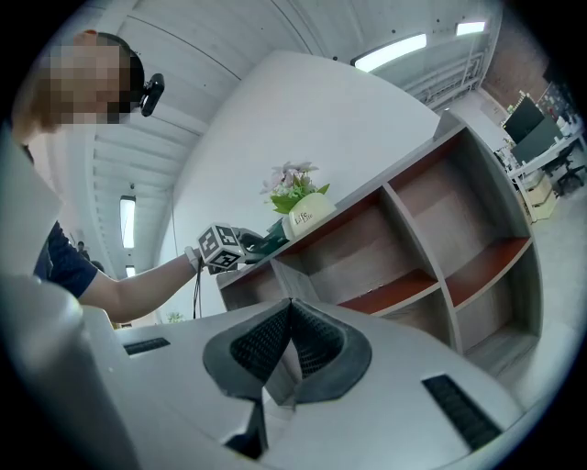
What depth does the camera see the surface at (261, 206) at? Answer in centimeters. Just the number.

55.6

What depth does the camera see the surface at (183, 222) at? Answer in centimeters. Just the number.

110.9

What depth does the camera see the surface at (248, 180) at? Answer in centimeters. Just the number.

61.5

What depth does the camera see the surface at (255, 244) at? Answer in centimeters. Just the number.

41.7

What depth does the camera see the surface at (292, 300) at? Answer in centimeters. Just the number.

10.1

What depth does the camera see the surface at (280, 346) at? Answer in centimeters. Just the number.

8.7

